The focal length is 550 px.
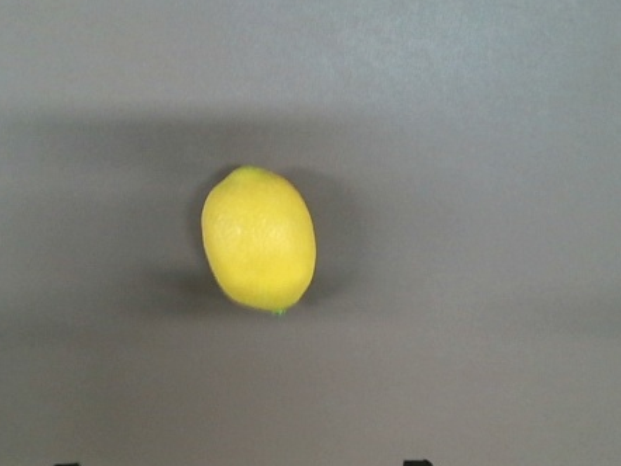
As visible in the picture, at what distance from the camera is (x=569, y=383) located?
36.9 centimetres

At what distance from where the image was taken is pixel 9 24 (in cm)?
31.3

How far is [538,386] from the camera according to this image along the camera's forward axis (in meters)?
0.370

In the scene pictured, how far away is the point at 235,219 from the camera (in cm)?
30.1

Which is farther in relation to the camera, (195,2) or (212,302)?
(212,302)

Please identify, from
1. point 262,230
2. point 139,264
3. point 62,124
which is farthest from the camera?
point 139,264

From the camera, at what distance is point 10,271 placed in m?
0.352

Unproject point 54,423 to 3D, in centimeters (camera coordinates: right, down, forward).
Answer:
(-19.0, 14.1, 38.2)

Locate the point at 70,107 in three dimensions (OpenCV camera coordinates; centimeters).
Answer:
(-14.5, -7.6, 32.5)

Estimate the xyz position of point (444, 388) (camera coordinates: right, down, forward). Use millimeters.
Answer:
(92, 107, 371)

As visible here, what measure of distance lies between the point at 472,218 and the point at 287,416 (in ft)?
0.606

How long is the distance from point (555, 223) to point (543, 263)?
26mm

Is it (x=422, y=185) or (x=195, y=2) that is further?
(x=422, y=185)

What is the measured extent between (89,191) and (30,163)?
4.0 centimetres

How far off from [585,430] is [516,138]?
0.694 ft

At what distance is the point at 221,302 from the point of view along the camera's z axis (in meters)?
0.358

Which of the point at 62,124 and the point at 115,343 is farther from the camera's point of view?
the point at 115,343

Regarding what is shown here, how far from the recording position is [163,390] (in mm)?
374

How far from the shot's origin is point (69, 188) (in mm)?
338

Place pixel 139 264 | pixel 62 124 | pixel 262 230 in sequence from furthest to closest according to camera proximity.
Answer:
pixel 139 264 → pixel 62 124 → pixel 262 230

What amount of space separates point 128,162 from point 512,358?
11.02 inches

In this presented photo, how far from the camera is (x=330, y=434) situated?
1.251ft

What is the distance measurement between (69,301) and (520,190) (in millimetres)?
299
